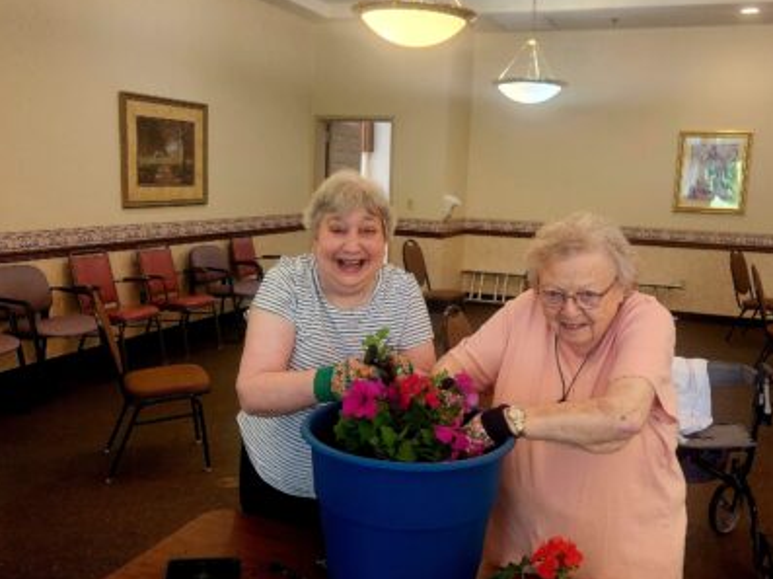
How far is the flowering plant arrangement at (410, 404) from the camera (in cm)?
106.5
